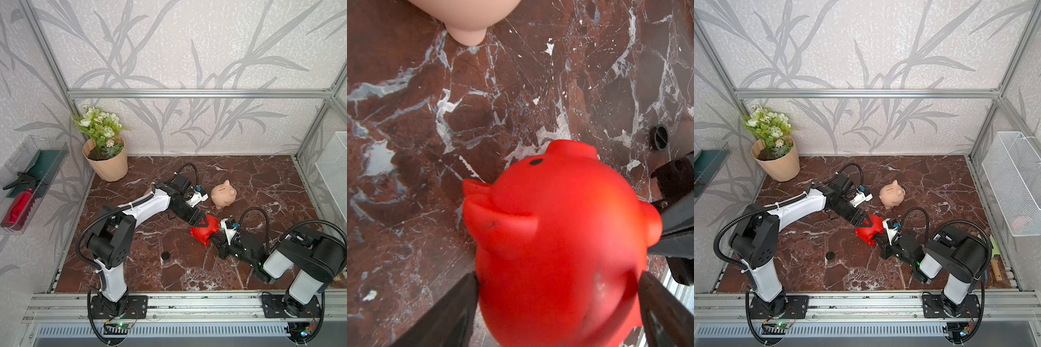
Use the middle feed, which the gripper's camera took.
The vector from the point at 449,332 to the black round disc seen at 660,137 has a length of 0.29 m.
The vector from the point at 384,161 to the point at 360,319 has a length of 0.09 m.
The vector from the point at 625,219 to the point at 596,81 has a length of 0.17 m.
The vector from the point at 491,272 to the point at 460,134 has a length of 0.10 m.
